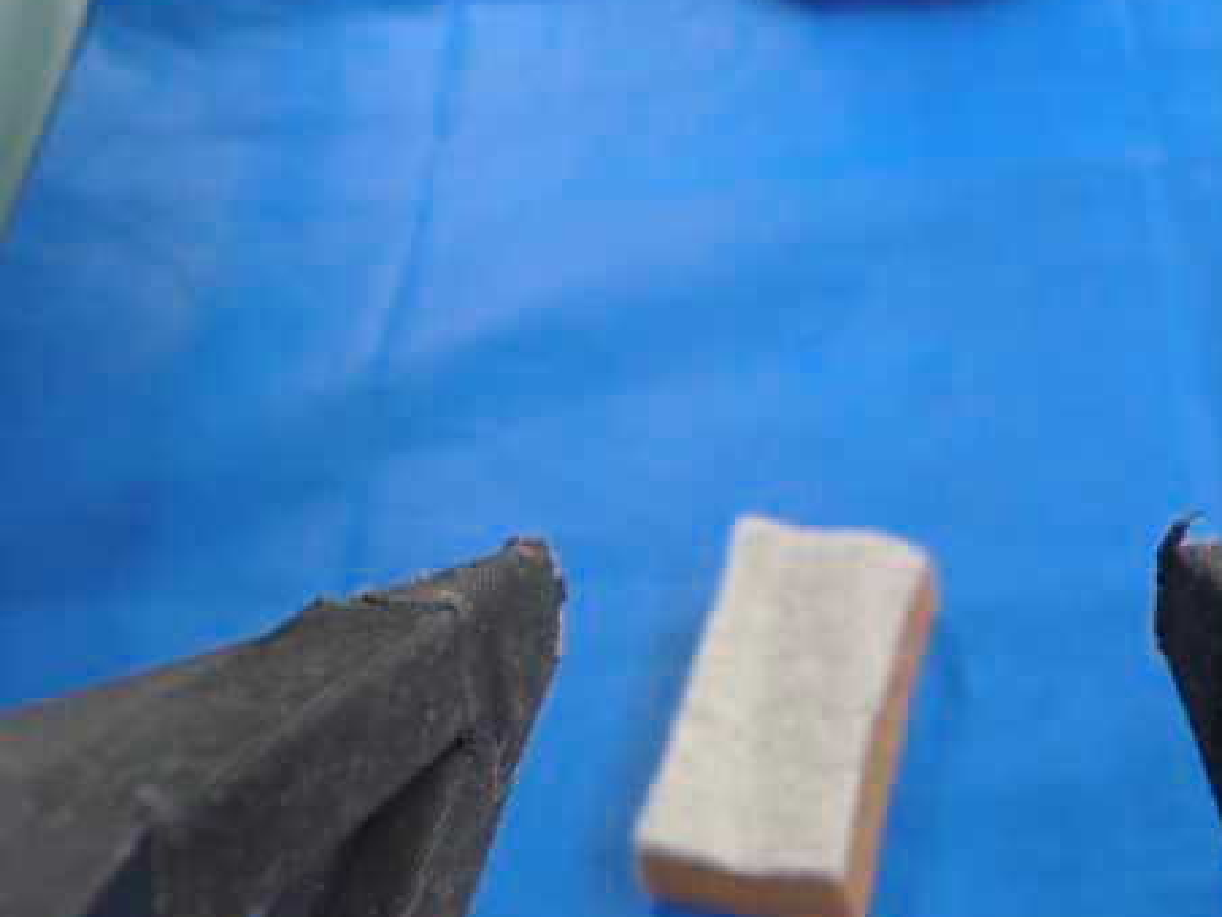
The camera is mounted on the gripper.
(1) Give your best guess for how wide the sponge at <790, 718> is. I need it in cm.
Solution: About 6.0 centimetres across.
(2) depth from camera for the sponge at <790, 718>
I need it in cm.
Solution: Roughly 44.9 centimetres from the viewpoint.
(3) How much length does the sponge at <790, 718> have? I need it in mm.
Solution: It's about 109 millimetres long.
